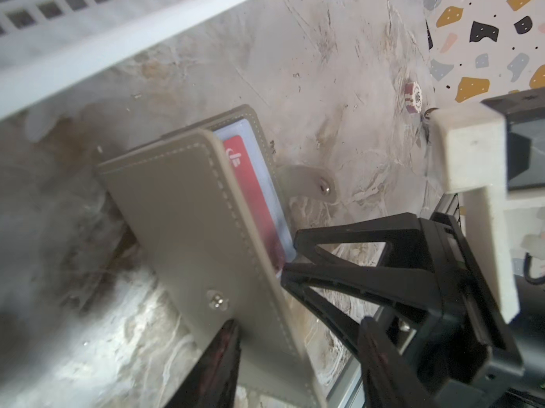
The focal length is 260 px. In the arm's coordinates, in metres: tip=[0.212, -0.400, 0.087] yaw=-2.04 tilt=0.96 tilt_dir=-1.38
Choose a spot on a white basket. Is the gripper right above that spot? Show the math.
White basket: pixel (42, 10)
Going straight down, the gripper lands at: (201, 289)
Error right in the picture ≈ -0.066 m
Error up in the picture ≈ 0.111 m
Picture right, in the arm's axes = (cos(yaw), sin(yaw)) = (cos(-2.04), sin(-2.04)) = (-0.452, -0.892)
Picture up, in the arm's axes = (-sin(yaw), cos(yaw)) = (0.892, -0.452)
Move = error right × picture right + error up × picture up = -0.066 × (-0.452, -0.892) + 0.111 × (0.892, -0.452) = (0.129, 0.009) m
Goal = tip + move = (0.212, -0.400) + (0.129, 0.009) = (0.341, -0.391) m
Distance to move = √(0.129² + 0.009²) = 0.129 m
Lined up (within 0.02 m)? 0.129 ≥ 0.02, so no
